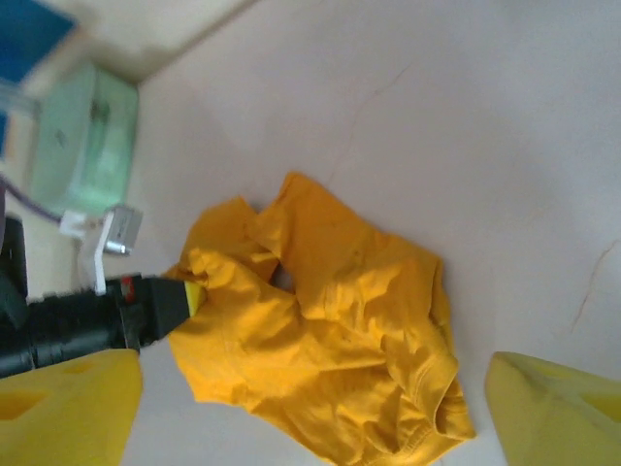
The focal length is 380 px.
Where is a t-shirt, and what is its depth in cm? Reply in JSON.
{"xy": [330, 330], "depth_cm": 36.5}
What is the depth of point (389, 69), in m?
0.403
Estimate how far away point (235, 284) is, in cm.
37.6
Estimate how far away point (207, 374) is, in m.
0.386
